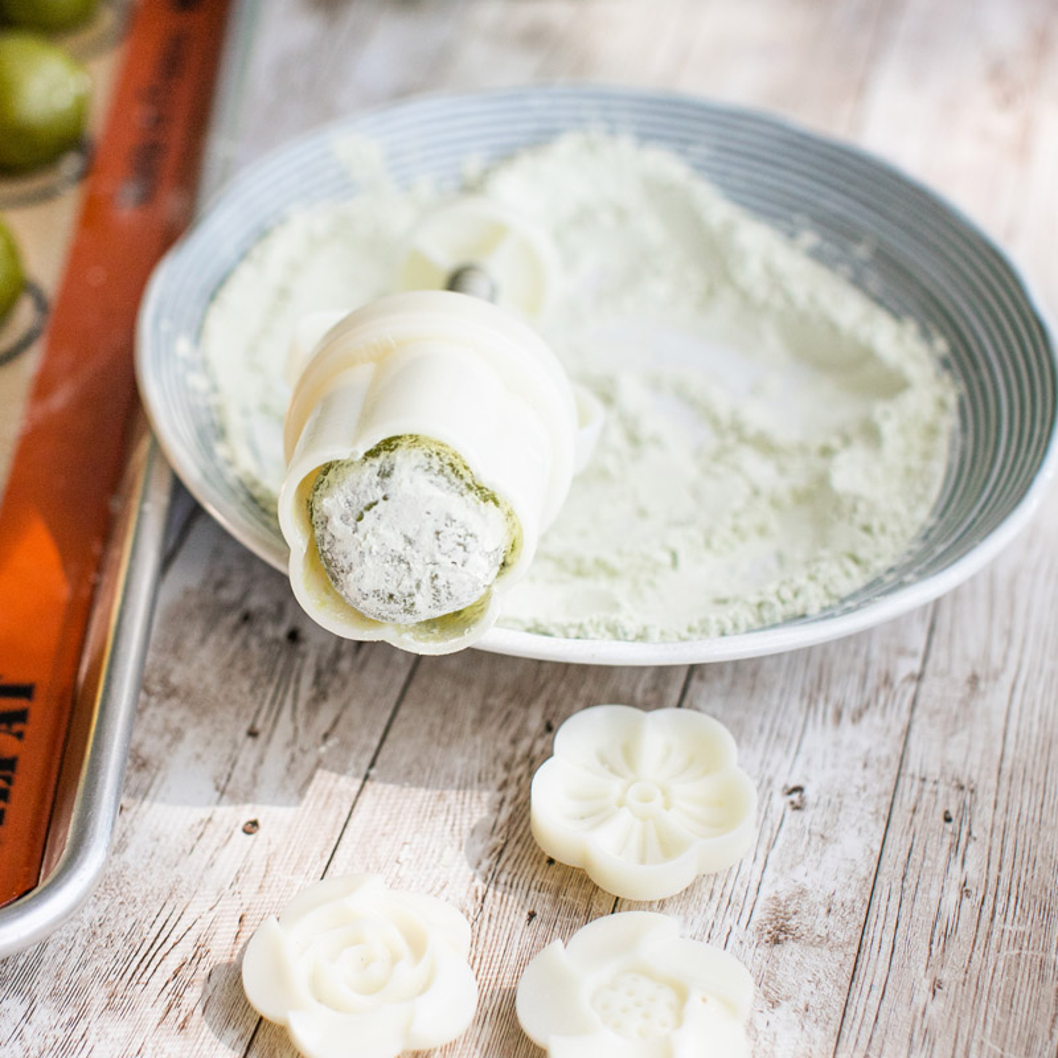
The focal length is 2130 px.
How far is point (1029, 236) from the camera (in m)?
0.56
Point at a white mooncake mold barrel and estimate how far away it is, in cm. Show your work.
Position in the image: (446, 407)
Opposite edges: (357, 636), (480, 300)
Size in pixels = sqrt((480 - 357)^2 + (636 - 300)^2) = 358 px
True size: about 6.7 cm
Distance = focal length * true size / size in pixels = 2130 * 6.7 / 358 = 39.9 cm
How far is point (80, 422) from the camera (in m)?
0.50
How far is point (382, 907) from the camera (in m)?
0.40
